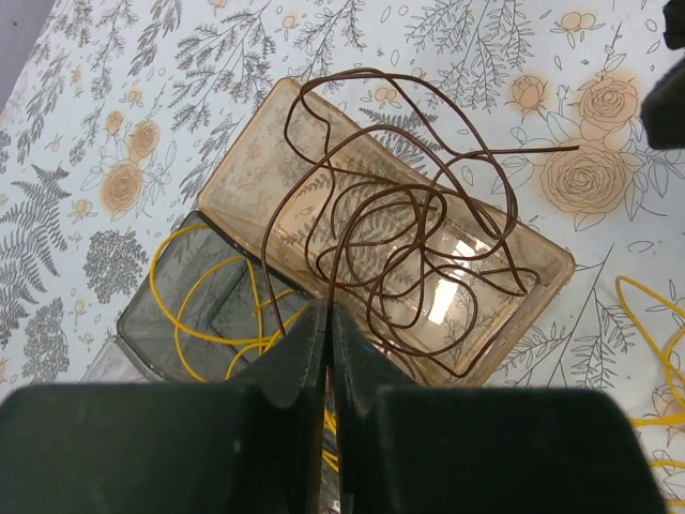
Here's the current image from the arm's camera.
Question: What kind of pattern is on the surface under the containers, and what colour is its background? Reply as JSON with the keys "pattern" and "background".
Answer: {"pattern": "flowers and leaves", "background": "white"}

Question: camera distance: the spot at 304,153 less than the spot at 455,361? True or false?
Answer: false

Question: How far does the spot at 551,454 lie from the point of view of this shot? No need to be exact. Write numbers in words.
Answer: three centimetres

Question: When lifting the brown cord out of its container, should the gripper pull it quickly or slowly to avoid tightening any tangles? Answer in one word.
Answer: Slowly

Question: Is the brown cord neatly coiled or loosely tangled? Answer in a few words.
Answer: Loosely tangled

